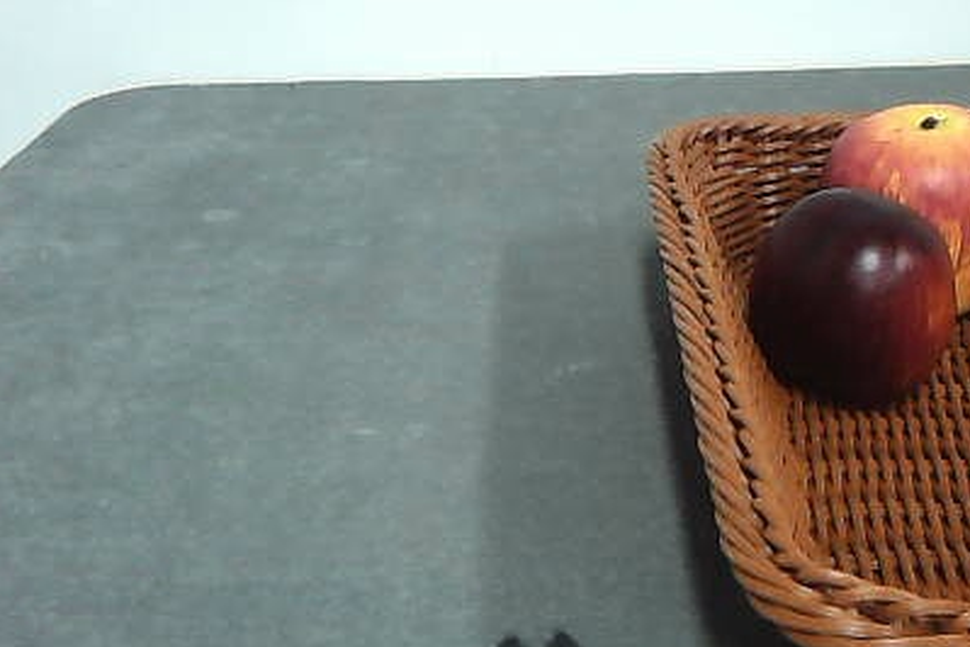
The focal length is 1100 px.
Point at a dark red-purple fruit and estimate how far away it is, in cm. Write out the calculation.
Position in the image: (852, 302)
Edge pixels: (753, 260), (952, 332)
Size in the image = sqrt((952 - 753)**2 + (332 - 260)**2) = 212 px
Actual size ~ 6.4 cm
Depth = focal length * actual size / size in the image = 1100 * 6.4 / 212 = 33.2 cm
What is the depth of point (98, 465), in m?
0.355
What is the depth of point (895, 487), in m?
0.319
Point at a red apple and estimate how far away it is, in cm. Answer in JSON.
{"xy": [944, 159], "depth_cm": 36.1}
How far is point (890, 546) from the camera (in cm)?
29.8
